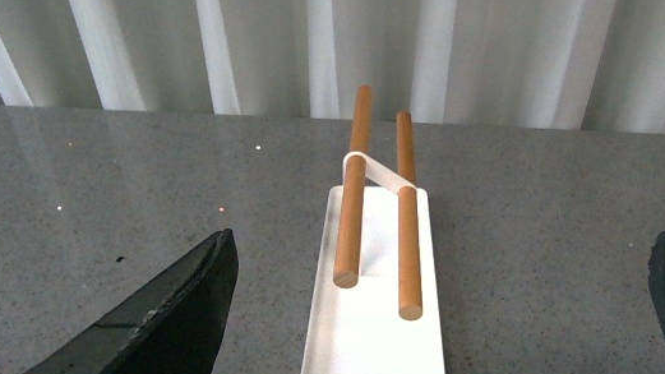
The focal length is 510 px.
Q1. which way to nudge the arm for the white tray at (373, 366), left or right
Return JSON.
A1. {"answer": "left"}

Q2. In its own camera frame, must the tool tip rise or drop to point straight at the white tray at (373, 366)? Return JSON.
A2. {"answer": "down"}

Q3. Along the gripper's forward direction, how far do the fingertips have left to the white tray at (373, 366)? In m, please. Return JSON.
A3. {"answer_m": 0.170}

